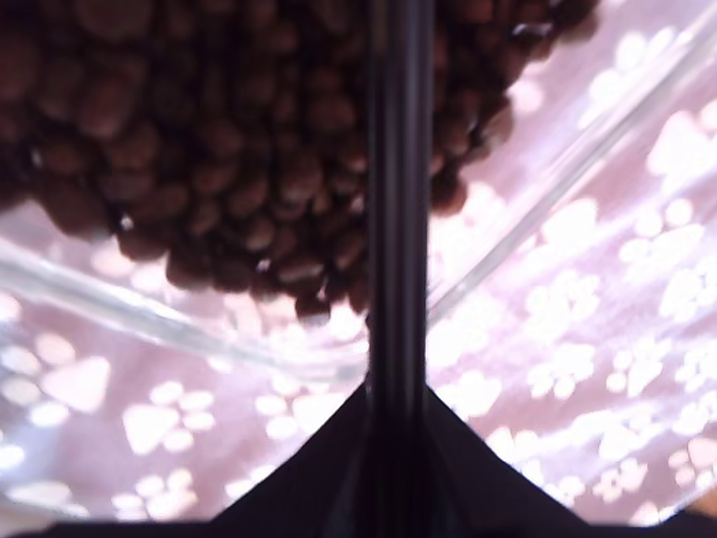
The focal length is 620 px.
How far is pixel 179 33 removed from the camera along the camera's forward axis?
0.10 meters

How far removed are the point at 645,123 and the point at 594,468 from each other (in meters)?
0.20

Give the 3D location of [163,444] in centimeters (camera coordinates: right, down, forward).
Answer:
(-6.9, 6.2, 22.5)

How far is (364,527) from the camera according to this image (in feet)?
0.34

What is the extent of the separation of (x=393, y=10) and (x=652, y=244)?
7.04 inches

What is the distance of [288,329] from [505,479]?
0.420ft

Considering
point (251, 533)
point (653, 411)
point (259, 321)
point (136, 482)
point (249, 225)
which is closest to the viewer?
point (251, 533)

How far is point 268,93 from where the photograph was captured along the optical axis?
0.351 ft

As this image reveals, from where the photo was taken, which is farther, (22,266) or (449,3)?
(22,266)

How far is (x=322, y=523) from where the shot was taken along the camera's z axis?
0.07 metres

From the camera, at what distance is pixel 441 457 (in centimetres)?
9.3

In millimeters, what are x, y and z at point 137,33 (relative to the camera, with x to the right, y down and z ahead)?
(-32, -34, 92)

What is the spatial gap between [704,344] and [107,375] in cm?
25.1

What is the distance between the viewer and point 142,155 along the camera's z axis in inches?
4.08

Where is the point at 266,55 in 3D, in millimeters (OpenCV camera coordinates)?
(-15, -35, 102)

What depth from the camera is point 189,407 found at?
0.22 metres

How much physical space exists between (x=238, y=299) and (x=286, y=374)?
0.04 metres

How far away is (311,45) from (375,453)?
0.07 m

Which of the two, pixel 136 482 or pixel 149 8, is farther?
pixel 136 482

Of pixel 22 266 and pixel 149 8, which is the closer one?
pixel 149 8

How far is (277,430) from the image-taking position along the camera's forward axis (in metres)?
0.24

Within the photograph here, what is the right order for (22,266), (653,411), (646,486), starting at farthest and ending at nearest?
(646,486) → (653,411) → (22,266)

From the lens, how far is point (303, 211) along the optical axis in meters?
0.12
